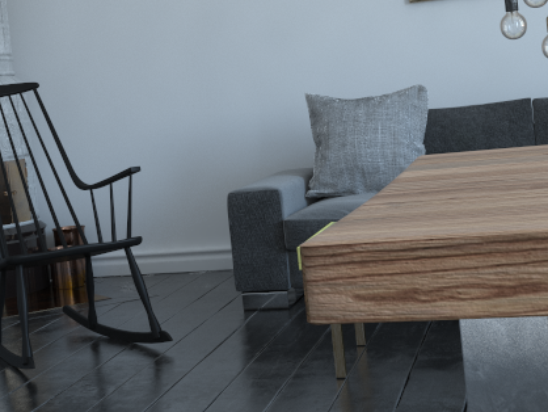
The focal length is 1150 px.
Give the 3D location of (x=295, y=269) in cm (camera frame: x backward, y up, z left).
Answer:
(-461, -25, -8)

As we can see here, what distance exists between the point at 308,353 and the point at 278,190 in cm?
95

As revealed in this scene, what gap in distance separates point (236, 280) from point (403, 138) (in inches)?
37.4

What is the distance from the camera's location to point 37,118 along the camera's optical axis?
6.00 metres

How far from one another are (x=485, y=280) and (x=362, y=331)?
9.87 feet

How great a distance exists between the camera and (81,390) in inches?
140

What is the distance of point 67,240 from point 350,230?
16.3ft

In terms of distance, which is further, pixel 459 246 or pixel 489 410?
pixel 489 410

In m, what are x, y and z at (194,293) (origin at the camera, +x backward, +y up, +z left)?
(-5.23, -0.39, 0.36)

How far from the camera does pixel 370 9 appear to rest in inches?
220

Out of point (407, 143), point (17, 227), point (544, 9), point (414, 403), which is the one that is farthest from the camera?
point (544, 9)

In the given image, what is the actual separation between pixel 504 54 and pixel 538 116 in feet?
1.59

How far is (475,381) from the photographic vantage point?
45.4 inches

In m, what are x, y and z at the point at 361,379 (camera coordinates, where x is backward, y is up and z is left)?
(-3.43, -0.50, -0.24)

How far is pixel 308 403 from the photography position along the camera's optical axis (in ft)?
10.5

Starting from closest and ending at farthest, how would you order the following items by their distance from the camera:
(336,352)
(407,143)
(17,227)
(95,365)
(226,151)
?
1. (336,352)
2. (95,365)
3. (17,227)
4. (407,143)
5. (226,151)

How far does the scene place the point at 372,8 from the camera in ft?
18.3

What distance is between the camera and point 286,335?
4.14 metres

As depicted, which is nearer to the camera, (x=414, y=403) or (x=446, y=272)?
(x=446, y=272)

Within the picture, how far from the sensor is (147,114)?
5.87 meters

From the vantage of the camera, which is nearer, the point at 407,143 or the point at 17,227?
the point at 17,227

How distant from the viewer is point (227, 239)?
5.86 m

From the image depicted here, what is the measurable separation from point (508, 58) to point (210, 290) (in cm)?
174
